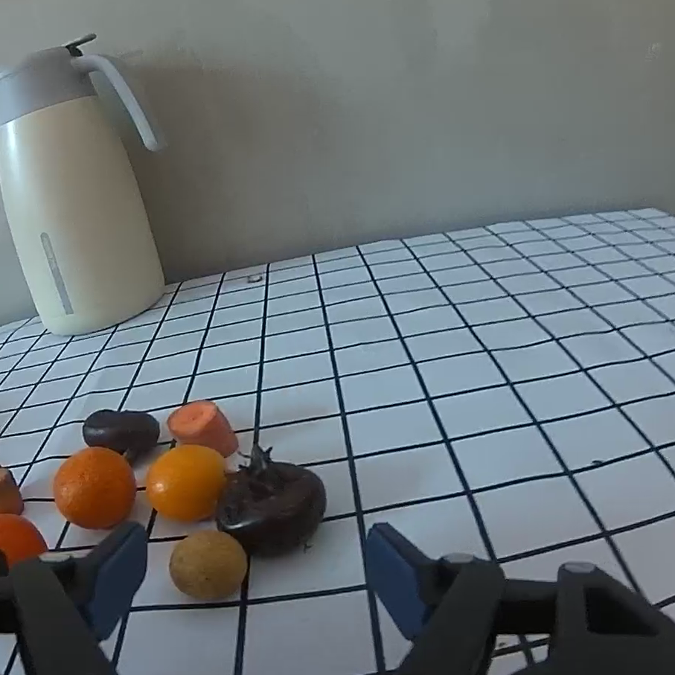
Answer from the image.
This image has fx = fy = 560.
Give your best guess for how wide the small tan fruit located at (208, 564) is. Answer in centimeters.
2.9 centimeters
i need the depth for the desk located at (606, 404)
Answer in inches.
9.5 inches
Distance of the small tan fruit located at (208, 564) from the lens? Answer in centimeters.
19.0 centimeters
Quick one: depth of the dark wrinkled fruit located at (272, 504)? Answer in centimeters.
20.7 centimeters
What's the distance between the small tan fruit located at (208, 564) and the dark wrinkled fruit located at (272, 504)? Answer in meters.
0.034 meters
